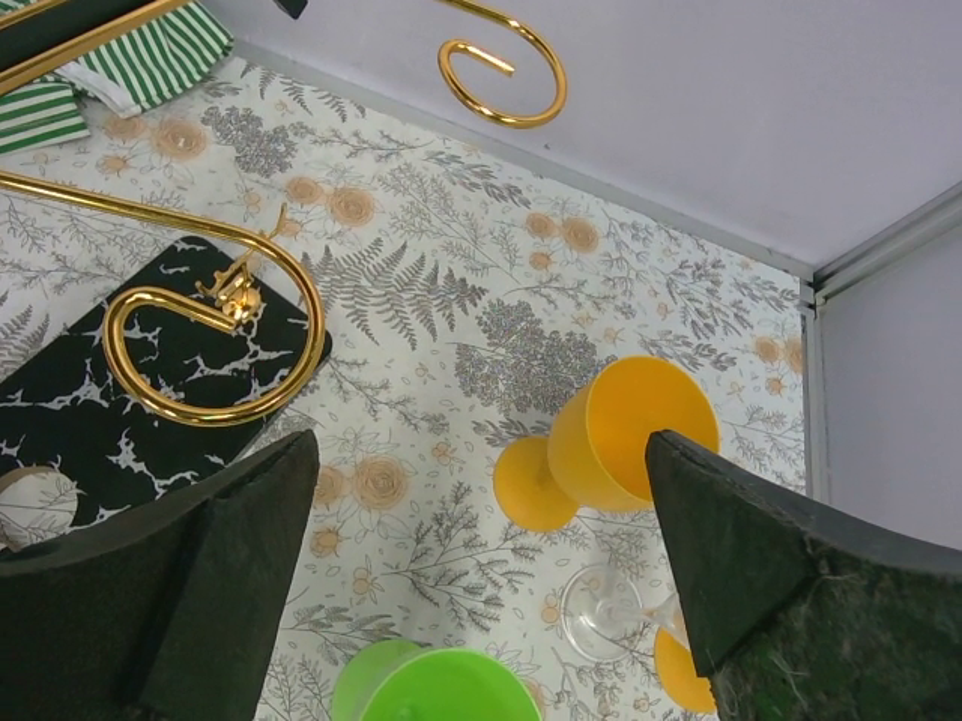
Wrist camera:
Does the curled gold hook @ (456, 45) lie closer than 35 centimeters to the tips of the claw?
Yep.

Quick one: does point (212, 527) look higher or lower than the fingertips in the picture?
Lower.

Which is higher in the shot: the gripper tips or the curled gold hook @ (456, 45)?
The curled gold hook @ (456, 45).

